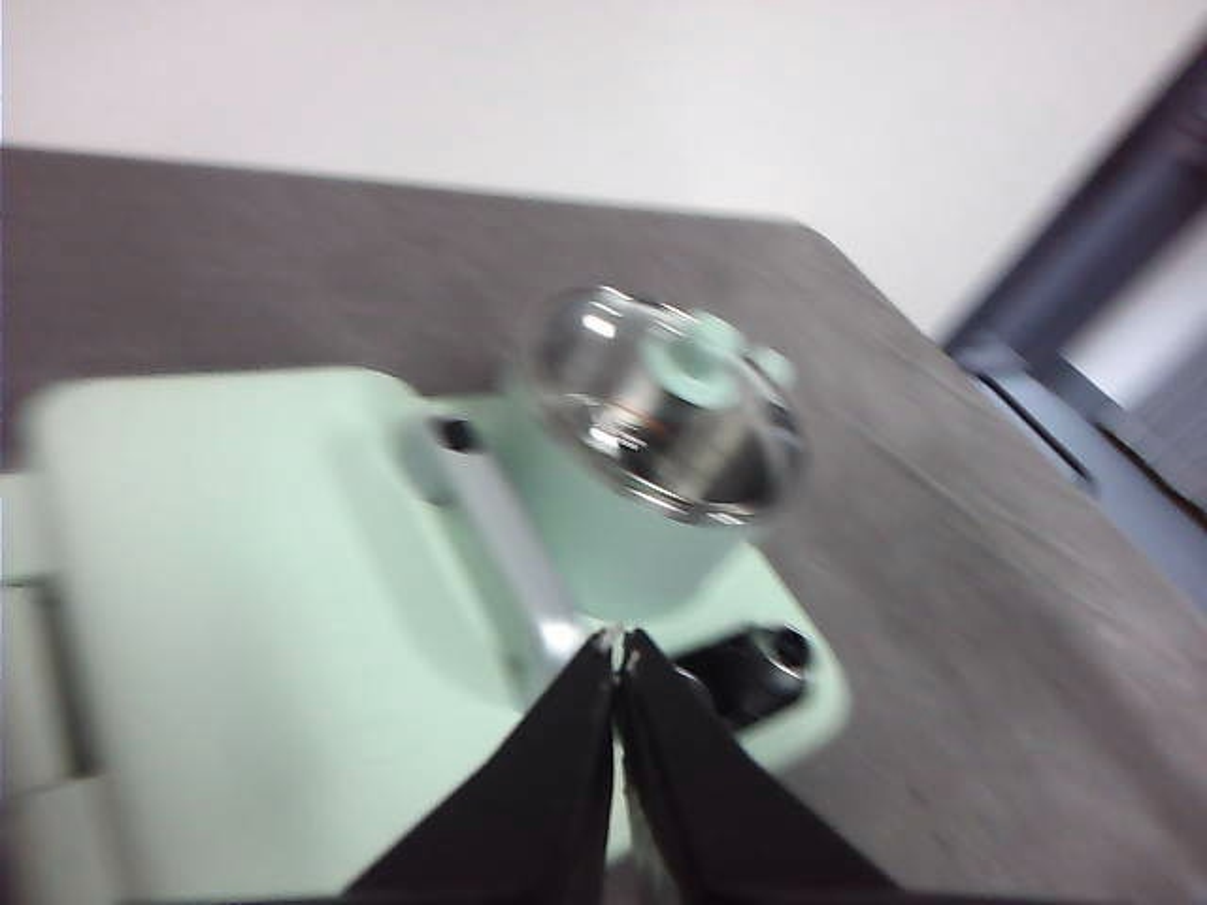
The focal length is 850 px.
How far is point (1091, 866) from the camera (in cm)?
53.7
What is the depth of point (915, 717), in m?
0.564
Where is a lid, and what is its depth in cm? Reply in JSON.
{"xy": [655, 391], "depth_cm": 44.9}
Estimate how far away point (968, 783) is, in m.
0.542
